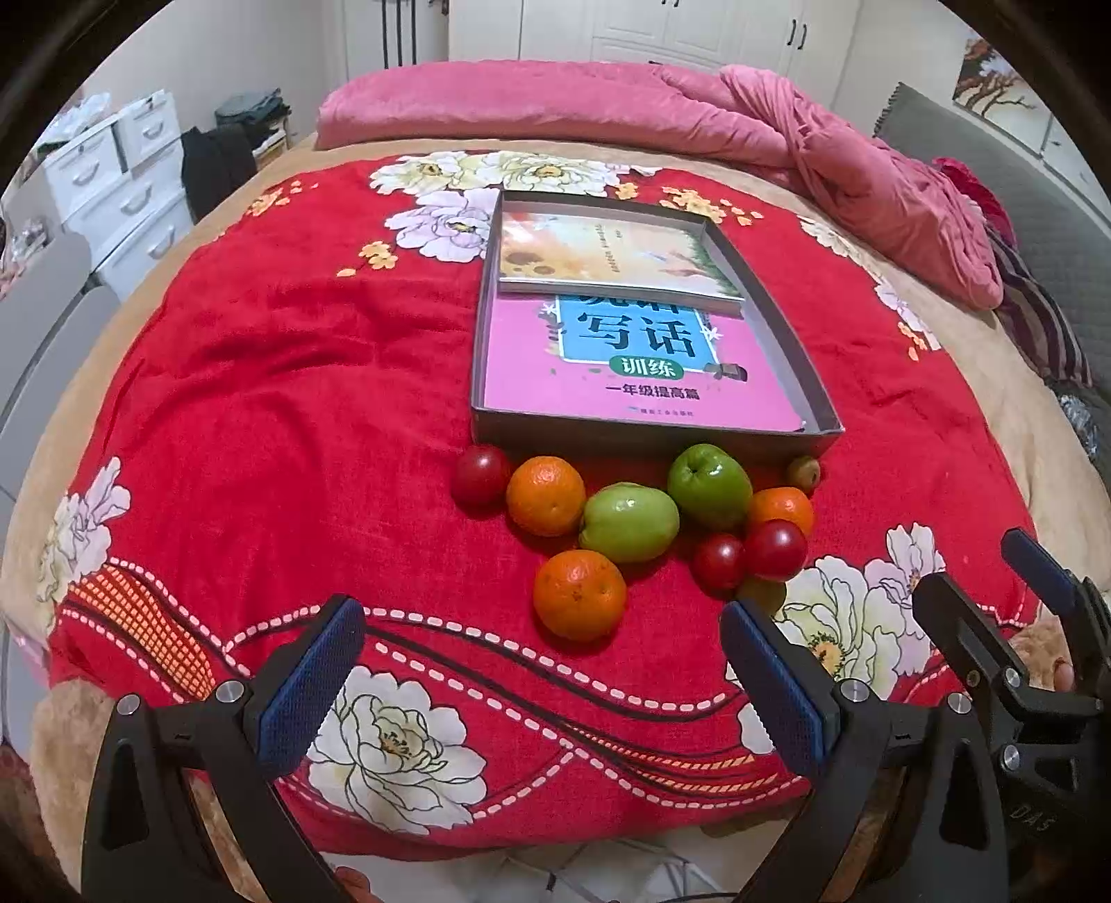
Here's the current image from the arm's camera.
Query: width of the orange at (580, 587)? Tell me briefly.
Result: It measures about 40mm.
Query: How far is the green apple at (630, 522) from the grey shallow box at (541, 434)? Tell me briefly.
Result: It comes to 62mm.
